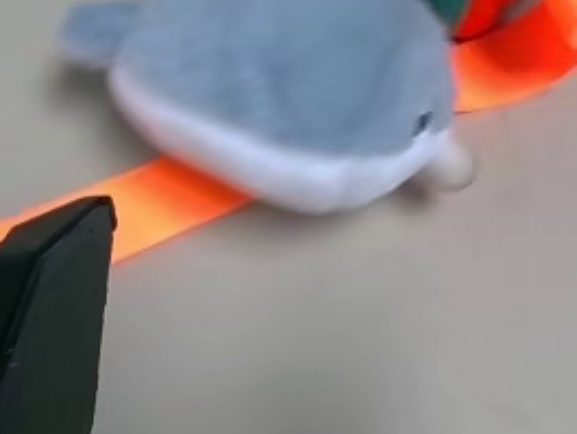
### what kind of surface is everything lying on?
a plain greyish-beige surface

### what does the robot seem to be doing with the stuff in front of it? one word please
grasping

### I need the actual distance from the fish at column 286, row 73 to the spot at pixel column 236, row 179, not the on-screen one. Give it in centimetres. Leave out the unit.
3.0

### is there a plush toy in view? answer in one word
yes

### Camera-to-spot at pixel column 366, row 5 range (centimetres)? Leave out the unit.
21.1

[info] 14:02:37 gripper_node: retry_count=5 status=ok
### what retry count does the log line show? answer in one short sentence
the retry count is 5.

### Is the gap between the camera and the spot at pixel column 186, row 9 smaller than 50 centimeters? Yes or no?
Yes

